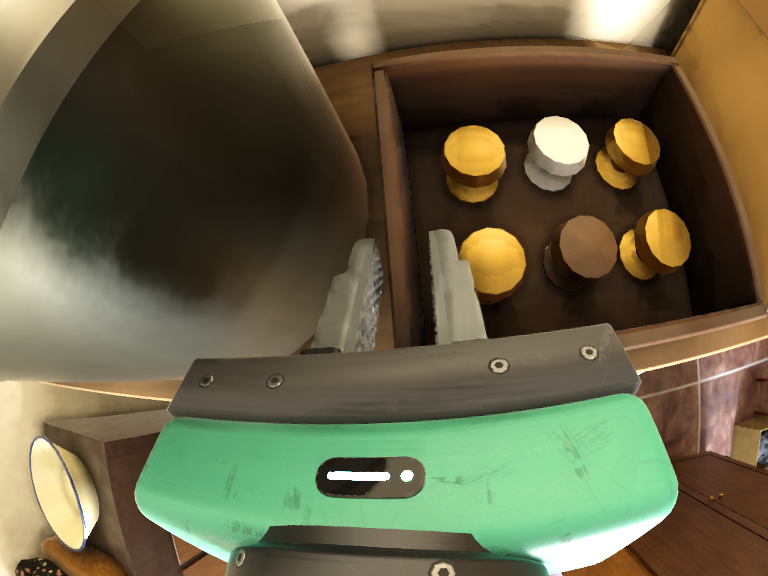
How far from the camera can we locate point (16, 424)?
51.9 cm

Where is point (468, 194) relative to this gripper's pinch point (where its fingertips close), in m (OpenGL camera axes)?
(0.040, 0.038, -0.034)

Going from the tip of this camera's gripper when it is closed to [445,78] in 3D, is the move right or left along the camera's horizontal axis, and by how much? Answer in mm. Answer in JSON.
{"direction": "right", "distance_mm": 24}

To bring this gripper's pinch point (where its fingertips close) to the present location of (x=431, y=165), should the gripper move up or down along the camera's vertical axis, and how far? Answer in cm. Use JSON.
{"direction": "up", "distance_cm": 6.0}

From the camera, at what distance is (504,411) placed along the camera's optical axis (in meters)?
0.062

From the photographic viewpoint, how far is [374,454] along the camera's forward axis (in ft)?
0.189

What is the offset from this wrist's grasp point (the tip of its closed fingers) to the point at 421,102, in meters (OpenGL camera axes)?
(0.012, 0.094, -0.025)

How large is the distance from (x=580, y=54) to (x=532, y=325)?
155 mm

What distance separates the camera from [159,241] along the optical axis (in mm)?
77

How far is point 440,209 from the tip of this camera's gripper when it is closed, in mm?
56

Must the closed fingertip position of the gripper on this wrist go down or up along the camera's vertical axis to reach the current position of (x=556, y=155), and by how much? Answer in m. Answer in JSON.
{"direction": "up", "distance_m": 0.052}

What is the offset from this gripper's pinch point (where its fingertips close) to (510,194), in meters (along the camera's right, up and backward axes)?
(0.066, 0.040, -0.034)

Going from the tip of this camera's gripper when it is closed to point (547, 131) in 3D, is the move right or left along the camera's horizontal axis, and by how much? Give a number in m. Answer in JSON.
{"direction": "right", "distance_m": 0.077}

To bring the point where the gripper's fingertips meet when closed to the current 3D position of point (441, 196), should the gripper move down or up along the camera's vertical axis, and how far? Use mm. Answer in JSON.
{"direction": "up", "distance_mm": 39}

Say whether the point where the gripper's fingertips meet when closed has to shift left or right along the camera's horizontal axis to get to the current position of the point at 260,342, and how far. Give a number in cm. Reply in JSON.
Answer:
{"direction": "left", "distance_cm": 7.0}

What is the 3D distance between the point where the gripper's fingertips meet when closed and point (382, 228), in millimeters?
59

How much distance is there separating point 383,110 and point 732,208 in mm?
189

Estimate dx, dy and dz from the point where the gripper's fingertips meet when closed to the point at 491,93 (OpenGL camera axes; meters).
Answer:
(0.054, 0.099, -0.017)

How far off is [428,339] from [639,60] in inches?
8.23

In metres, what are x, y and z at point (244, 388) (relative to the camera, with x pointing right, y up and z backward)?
(-0.033, -0.024, -0.077)
